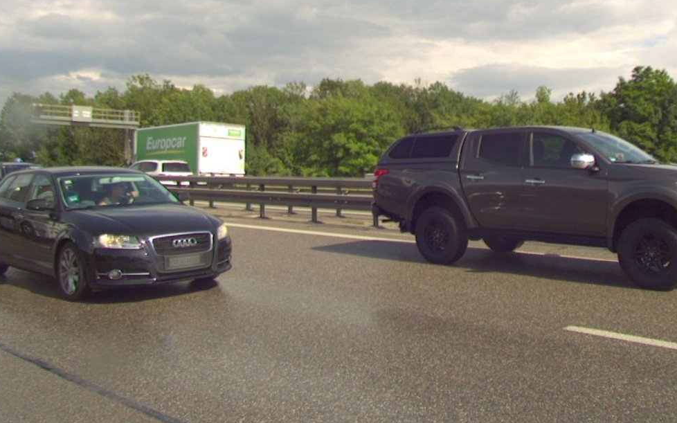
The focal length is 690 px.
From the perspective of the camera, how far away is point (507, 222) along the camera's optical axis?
8.60 meters

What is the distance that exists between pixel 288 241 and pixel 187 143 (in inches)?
877

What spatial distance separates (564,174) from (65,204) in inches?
239

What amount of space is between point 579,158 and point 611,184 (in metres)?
0.60

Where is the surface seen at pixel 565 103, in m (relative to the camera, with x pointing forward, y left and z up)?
(65.89, -22.47, 10.31)

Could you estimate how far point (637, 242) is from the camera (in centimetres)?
738

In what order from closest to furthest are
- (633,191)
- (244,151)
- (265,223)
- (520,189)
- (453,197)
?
(633,191), (520,189), (453,197), (265,223), (244,151)

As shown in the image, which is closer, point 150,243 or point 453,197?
point 150,243

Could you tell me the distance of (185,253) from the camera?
7.98 m

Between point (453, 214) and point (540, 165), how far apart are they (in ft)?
4.45

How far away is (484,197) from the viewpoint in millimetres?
8848

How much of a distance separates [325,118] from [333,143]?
5.33 meters

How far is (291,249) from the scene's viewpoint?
1143 centimetres

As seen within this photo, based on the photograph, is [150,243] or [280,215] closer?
[150,243]

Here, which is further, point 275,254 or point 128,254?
point 275,254

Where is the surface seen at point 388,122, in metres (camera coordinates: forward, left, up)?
(61.52, -4.60, 7.80)

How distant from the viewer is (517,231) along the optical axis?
870 centimetres

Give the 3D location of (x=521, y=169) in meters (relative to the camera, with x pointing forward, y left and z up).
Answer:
(8.53, -2.31, 0.50)

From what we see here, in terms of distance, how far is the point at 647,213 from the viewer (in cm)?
771

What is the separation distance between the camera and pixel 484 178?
8.84 meters

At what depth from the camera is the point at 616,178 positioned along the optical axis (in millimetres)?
7565

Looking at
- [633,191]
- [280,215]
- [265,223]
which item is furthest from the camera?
[280,215]

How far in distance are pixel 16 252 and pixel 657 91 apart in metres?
60.6
